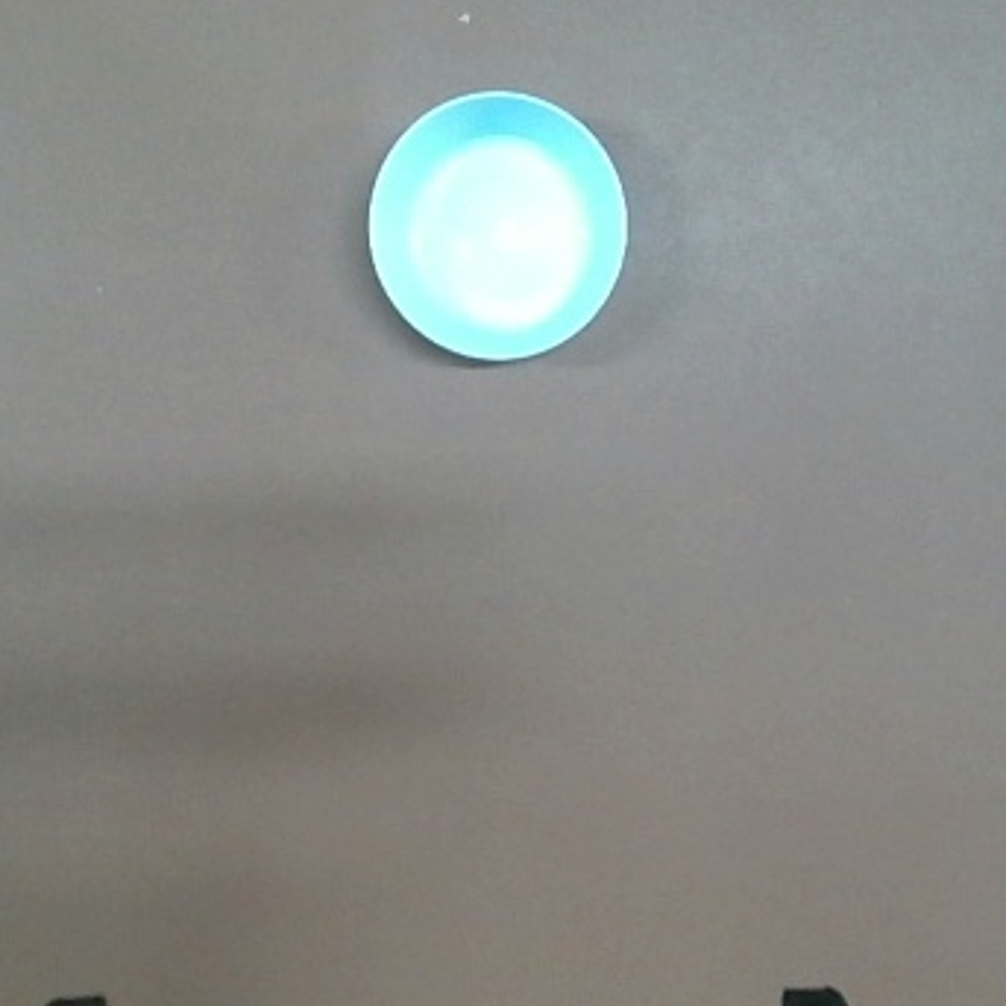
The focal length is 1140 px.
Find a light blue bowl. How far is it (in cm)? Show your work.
Position in the image: (500, 209)
Endpoints: (498, 92), (498, 359)
Span in pixels = 359 − 92 = 267 px
Real span ≈ 12.5 cm
Distance = focal length × real span / span in pixels = 1140 × 12.5 / 267 = 53.4 cm
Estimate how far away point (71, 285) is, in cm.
57.3
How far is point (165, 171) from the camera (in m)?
0.560
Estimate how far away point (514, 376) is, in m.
0.582
